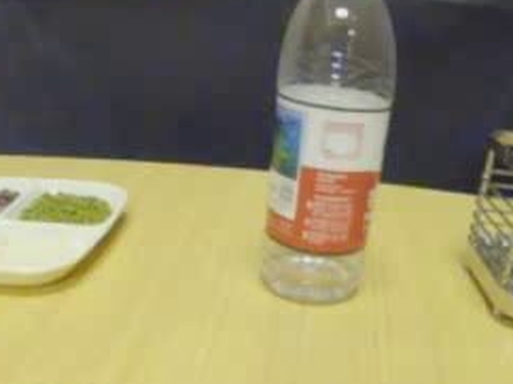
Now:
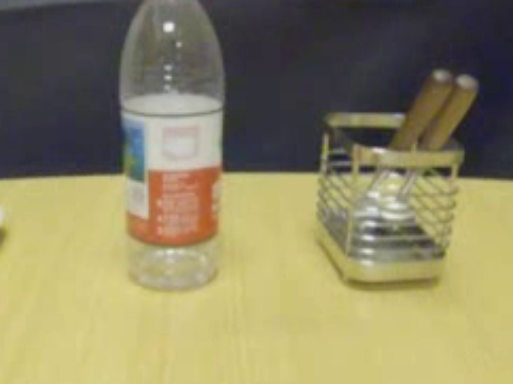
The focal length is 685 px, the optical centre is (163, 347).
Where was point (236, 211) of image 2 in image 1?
[385, 224]
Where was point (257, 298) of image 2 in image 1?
[400, 322]
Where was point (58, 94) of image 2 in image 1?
[194, 77]
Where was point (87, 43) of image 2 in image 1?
[229, 26]
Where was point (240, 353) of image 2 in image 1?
[381, 380]
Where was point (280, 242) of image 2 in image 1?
[427, 265]
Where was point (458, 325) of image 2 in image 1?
out of view
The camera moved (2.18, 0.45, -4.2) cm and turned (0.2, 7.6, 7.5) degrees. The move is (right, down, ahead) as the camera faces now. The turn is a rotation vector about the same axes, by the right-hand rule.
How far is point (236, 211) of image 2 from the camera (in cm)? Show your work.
Match in image 1: (385, 224)
Lens distortion: too large to triangulate
Depth by eye ≈ 57.0 cm
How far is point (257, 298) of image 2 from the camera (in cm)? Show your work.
Match in image 1: (400, 322)
Lens distortion: too large to triangulate
Depth by eye ≈ 43.3 cm
